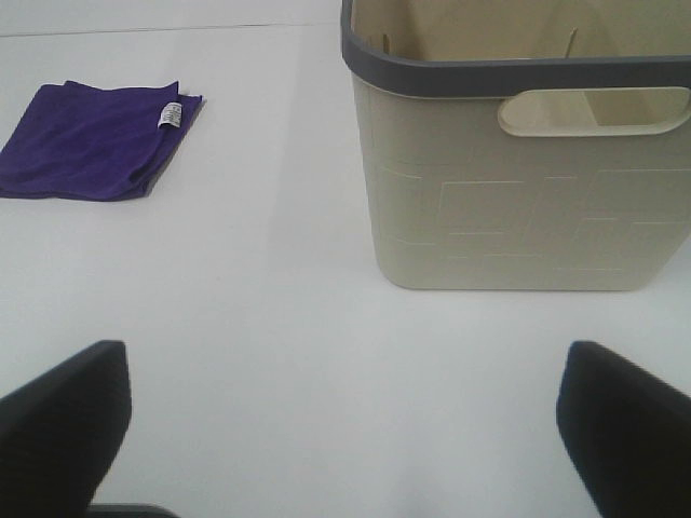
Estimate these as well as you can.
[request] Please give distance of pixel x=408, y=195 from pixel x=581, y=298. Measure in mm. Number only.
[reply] 181
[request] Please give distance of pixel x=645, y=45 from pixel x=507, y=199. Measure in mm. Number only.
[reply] 237
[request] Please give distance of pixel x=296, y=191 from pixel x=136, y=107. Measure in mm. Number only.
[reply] 221
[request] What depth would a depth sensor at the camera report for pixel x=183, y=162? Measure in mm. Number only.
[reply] 540
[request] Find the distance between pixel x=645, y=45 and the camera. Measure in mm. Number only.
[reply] 453
